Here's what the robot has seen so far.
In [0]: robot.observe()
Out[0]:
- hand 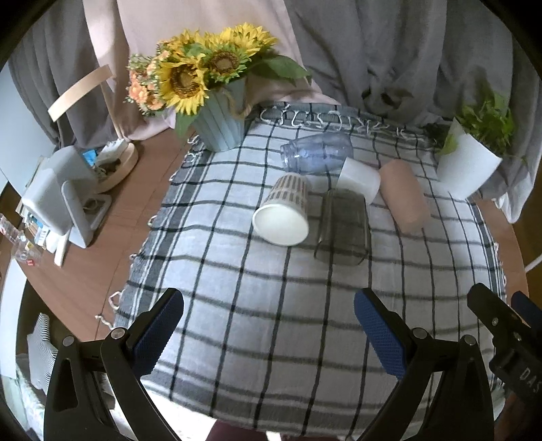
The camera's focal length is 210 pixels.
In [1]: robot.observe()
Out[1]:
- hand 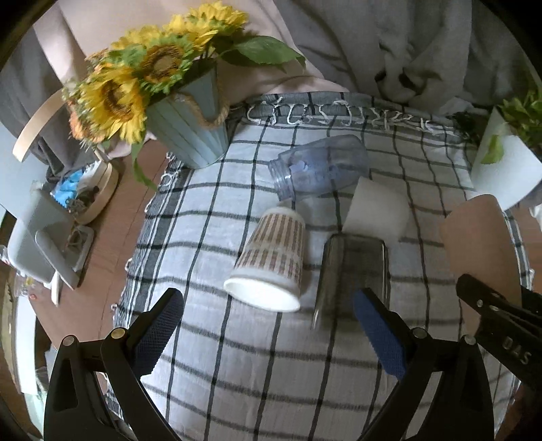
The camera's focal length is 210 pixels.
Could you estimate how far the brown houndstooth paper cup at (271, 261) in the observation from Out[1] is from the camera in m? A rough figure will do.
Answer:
approximately 0.18 meters
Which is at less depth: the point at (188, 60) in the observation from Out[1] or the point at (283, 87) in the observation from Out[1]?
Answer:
the point at (188, 60) in the observation from Out[1]
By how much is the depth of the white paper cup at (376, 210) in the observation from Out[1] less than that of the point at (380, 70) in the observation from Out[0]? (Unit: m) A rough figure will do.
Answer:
0.12 meters
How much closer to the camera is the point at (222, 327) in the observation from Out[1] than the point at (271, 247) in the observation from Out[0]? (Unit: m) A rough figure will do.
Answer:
0.08 meters
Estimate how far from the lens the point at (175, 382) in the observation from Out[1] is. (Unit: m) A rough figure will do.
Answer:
approximately 0.19 meters
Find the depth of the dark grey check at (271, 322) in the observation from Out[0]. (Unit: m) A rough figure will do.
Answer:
approximately 0.25 meters
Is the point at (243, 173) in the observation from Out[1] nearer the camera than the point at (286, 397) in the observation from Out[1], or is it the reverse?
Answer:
the point at (286, 397) in the observation from Out[1]
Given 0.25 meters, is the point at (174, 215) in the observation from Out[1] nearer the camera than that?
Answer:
no
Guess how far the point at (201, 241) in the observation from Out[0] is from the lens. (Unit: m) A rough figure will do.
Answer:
approximately 0.32 meters
